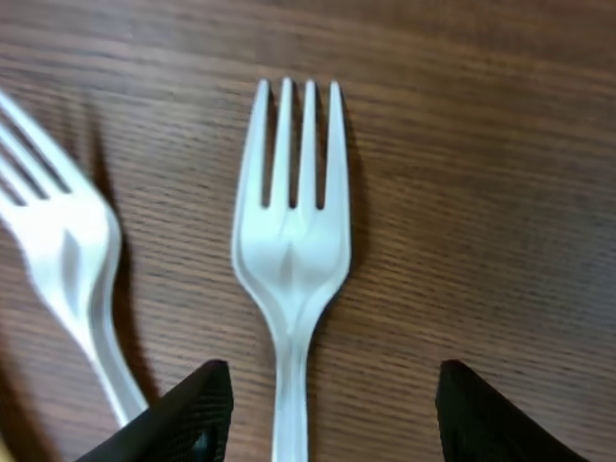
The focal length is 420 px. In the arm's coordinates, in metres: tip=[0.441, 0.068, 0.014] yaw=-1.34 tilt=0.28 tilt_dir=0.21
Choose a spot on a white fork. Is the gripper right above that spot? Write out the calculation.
White fork: at (290, 241)
Going straight down, the gripper lands at: (334, 334)
Error right in the picture ≈ -0.010 m
Error up in the picture ≈ 0.031 m
Picture right, in the arm's axes = (cos(yaw), sin(yaw)) = (cos(-1.34), sin(-1.34)) = (0.229, -0.973)
Picture up, in the arm's axes = (-sin(yaw), cos(yaw)) = (0.973, 0.229)
Move = error right × picture right + error up × picture up = -0.010 × (0.229, -0.973) + 0.031 × (0.973, 0.229) = (0.028, 0.017) m
New position = tip + move = (0.441, 0.068) + (0.028, 0.017) = (0.469, 0.085) m
Distance to move = √(0.028² + 0.017²) = 0.033 m
Lined up (within 0.02 m)? 0.033 ≥ 0.02, so no
